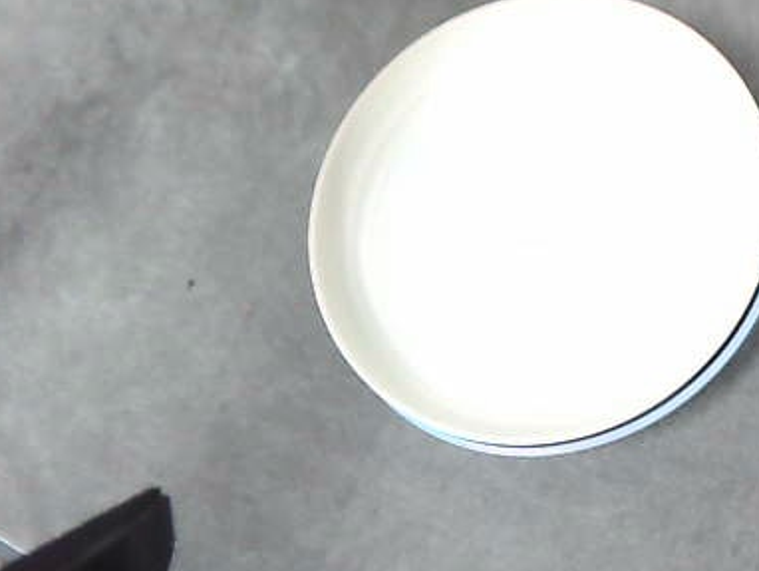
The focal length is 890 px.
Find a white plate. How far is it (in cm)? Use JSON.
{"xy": [545, 227], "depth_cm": 40.5}
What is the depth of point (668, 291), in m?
0.37
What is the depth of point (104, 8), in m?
0.57
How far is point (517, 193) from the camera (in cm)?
41.3
